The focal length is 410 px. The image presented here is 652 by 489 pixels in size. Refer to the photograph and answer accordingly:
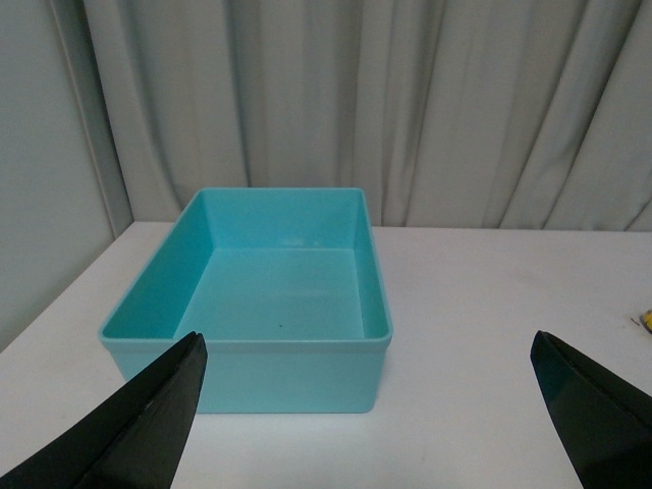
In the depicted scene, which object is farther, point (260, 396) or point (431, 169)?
point (431, 169)

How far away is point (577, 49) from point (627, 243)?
332mm

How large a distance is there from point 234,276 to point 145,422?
497 millimetres

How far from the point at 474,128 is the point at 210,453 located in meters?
0.521

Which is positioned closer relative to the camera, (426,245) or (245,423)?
(245,423)

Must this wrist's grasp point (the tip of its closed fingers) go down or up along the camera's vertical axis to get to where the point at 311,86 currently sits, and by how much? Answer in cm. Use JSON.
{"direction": "up", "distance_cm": 24.5}

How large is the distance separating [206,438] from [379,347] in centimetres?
17.7

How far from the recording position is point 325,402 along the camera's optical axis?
0.357 m

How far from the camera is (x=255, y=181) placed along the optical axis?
0.646m

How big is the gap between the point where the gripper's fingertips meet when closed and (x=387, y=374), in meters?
0.337

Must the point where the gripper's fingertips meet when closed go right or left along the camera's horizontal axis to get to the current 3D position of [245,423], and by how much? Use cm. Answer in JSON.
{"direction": "left", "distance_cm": 8.1}

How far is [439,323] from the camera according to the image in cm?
48.5

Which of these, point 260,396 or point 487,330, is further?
point 487,330

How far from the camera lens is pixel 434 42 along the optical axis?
52.5 centimetres

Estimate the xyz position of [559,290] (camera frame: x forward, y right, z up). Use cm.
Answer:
(54.6, 31.7, -5.5)

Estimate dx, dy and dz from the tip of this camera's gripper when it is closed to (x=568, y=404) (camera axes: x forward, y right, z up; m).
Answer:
(-0.014, 0.044, -0.012)

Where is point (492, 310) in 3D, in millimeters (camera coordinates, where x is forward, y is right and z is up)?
(508, 209, -75)

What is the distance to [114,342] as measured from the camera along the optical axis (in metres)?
0.305

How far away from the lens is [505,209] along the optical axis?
660 millimetres

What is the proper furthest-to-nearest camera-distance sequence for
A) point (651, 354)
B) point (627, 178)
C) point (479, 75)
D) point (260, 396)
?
point (627, 178) > point (479, 75) > point (651, 354) > point (260, 396)

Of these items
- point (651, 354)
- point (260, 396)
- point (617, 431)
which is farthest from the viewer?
point (651, 354)

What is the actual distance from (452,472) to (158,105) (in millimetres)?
578

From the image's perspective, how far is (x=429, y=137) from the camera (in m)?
0.585

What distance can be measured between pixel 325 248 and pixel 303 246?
35mm

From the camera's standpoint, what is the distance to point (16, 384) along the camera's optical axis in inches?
15.91

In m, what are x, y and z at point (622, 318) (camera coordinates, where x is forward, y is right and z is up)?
(0.498, 0.367, -0.084)

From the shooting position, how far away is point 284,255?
61.3cm
